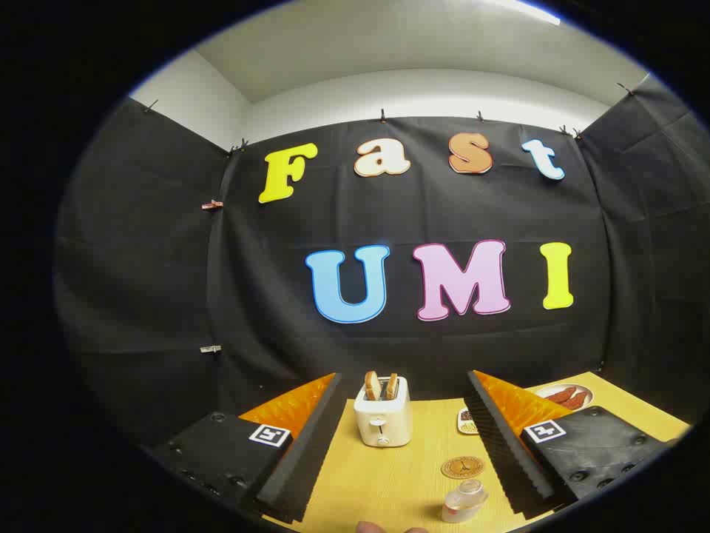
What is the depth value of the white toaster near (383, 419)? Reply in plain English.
The distance from the camera to the white toaster near (383, 419) is 42.9 cm.
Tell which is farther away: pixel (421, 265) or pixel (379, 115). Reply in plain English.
Out of pixel (421, 265) and pixel (379, 115), the one further from the camera is pixel (379, 115).
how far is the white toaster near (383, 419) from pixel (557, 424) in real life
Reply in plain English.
The actual distance between pixel (557, 424) and the white toaster near (383, 419) is close to 49.5 cm.
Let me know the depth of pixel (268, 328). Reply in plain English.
The distance from the camera to pixel (268, 328) is 88.3 cm.
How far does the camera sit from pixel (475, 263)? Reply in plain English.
The z-distance from the camera to pixel (475, 263) is 76.2 cm.
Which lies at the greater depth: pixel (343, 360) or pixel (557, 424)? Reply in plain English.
Ranking pixel (343, 360) and pixel (557, 424) by depth, the farther comes out as pixel (343, 360).
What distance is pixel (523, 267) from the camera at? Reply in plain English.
The range from the camera to pixel (523, 267) is 73.0 cm.
